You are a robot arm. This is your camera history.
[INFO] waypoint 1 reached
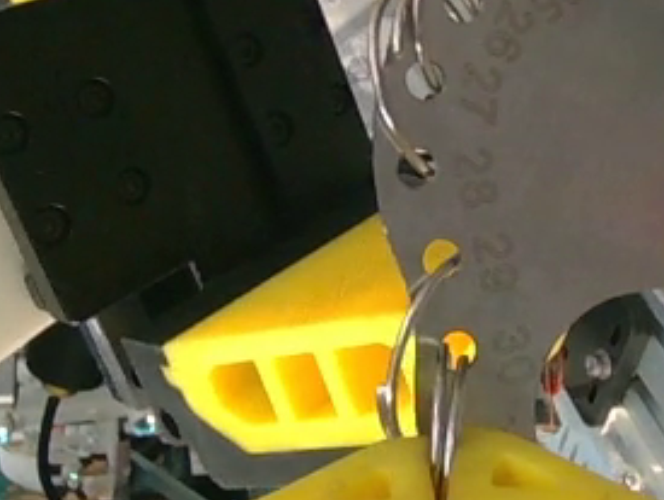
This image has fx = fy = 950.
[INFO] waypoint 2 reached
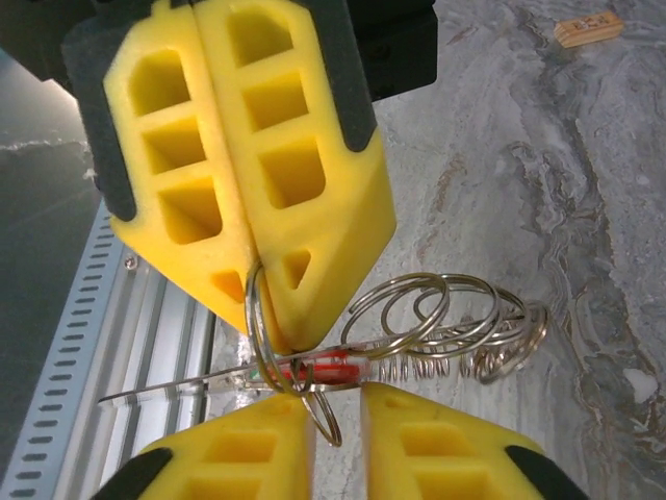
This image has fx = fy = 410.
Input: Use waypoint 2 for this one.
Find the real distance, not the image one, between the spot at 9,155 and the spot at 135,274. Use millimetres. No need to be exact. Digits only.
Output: 257
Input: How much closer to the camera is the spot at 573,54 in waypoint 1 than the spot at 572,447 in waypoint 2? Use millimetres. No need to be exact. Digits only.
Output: 134
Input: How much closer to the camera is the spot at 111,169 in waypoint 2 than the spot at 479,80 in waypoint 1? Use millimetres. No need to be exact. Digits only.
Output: 40
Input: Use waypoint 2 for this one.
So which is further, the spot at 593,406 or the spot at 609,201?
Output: spot at 609,201
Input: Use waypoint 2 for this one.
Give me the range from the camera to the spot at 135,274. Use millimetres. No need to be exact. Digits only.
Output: 353
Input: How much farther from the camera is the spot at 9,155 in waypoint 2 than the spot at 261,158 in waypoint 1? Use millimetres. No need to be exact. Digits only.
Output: 283
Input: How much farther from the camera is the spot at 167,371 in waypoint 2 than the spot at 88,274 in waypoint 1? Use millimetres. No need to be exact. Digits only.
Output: 147
